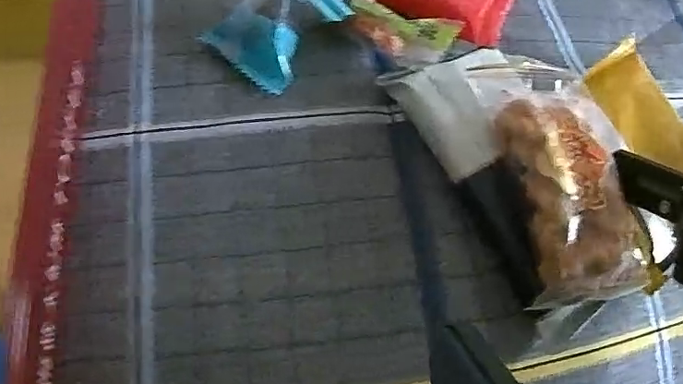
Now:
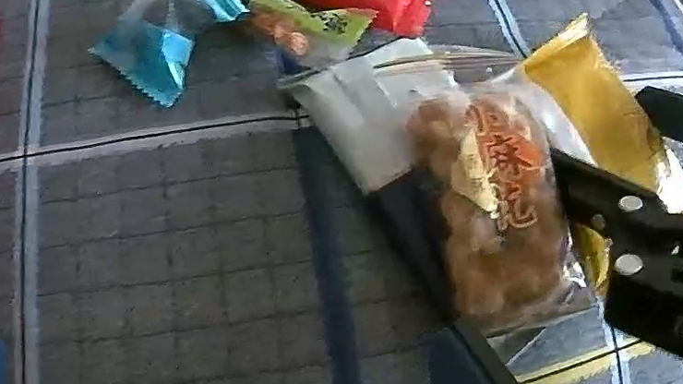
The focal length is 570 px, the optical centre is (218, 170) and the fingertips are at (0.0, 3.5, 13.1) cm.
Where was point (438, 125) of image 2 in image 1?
[526, 121]
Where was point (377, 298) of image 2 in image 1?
[466, 273]
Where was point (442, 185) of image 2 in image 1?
[528, 172]
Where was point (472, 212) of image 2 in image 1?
[557, 194]
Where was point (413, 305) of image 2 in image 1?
[496, 279]
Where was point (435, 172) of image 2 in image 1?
[521, 162]
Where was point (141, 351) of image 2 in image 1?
[255, 316]
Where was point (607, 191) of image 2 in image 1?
[669, 181]
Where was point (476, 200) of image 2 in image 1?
[560, 184]
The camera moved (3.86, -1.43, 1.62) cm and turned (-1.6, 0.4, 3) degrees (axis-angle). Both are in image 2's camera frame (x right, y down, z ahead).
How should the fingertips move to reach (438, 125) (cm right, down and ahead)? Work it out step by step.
Match in image 1: (526, 121)
Lens distortion: too large to triangulate
Depth ~ 16.5 cm
Right of the camera ~ 6.7 cm
Down from the camera ~ -1.4 cm
From the fingertips = (right, down, depth) - fingertips = (6.7, -1.4, 16.5) - (0.0, 3.5, 13.1) = (6.7, -4.9, 3.4) cm
Between the fingers? no
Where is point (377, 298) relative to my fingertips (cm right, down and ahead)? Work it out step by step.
Match in image 1: (466, 273)
Lens distortion: too large to triangulate
Depth ~ 17.7 cm
Right of the camera ~ 5.2 cm
Down from the camera ~ 4.2 cm
From the fingertips = (right, down, depth) - fingertips = (5.2, 4.2, 17.7) - (0.0, 3.5, 13.1) = (5.2, 0.7, 4.6) cm
Between the fingers? no
